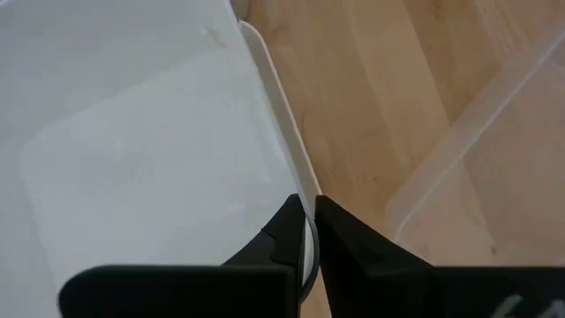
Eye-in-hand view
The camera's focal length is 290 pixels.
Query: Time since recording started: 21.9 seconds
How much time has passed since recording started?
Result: 21.9 seconds
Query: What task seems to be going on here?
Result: The gripper seems to be grasping a white container by its rim, perhaps to move it.
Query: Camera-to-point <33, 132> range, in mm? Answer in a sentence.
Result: It's about 228 millimetres away.
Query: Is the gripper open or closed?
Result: The gripper looks closed on the thin edge between its fingers.
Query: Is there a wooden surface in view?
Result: Yes, there is.
